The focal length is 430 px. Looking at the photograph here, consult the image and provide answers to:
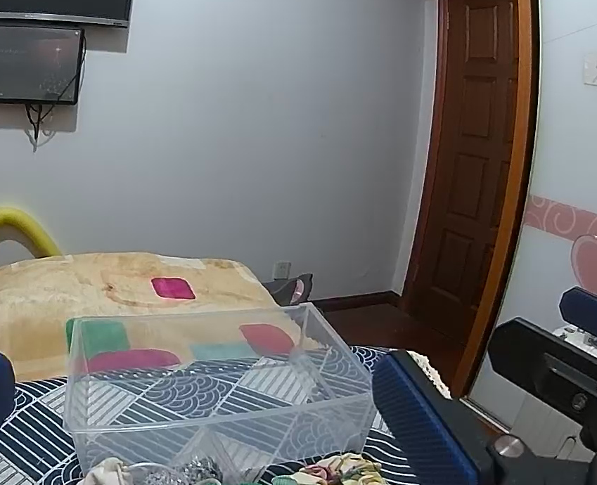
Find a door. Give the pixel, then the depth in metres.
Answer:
(469,171), 2.148 metres

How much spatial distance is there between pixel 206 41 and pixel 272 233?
3.031 ft

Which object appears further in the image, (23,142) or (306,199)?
(306,199)

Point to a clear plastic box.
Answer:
(216, 389)

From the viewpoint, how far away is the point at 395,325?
2383mm

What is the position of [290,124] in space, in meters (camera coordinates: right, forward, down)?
(-0.024, 1.940, -0.537)

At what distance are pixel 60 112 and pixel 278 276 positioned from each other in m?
1.271

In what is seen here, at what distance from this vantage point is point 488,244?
2061 millimetres

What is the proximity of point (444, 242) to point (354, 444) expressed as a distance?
2087 millimetres

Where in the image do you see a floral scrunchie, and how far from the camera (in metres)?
(346,481), 0.316 metres

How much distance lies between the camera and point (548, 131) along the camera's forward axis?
123.2 cm

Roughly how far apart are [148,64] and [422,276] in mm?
1834

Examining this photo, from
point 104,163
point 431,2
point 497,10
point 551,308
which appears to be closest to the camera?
point 551,308

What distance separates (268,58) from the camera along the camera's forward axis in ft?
5.842

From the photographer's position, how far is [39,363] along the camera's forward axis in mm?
562

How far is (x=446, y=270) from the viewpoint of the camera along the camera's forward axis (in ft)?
7.544

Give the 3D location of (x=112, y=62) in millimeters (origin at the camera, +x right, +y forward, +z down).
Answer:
(-672, 1418, -685)

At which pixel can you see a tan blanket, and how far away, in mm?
(110, 291), 807 mm

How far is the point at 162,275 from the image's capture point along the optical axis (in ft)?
3.159

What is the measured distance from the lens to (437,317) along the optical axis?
2348 millimetres

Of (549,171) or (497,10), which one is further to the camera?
(497,10)
